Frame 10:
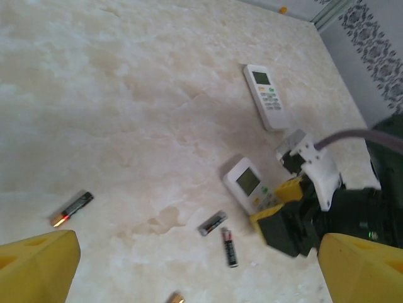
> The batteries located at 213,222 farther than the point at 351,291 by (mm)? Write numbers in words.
Two hundred twenty-seven millimetres.
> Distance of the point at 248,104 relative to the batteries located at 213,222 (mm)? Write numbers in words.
Two hundred twenty-four millimetres.
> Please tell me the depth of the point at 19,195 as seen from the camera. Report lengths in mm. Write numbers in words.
Two hundred twenty-six millimetres.
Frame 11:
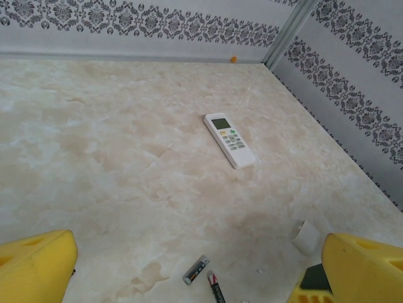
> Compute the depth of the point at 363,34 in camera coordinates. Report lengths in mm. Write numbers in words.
Six hundred thirty-six millimetres.
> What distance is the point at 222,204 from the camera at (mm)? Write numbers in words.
Four hundred one millimetres.
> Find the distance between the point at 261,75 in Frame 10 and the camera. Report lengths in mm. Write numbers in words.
Four hundred fifty-seven millimetres.
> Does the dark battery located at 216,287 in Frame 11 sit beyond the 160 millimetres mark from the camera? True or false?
True.
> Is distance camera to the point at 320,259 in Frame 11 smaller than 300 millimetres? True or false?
False.
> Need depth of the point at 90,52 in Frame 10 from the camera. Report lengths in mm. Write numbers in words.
Three hundred twenty millimetres.
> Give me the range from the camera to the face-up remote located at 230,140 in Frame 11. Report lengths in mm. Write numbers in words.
Four hundred eighty-two millimetres.
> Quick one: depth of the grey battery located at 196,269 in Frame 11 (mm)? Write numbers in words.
Three hundred fourteen millimetres.
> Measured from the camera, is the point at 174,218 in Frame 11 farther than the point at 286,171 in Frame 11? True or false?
False.
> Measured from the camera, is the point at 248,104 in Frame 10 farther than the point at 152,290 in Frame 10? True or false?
True.
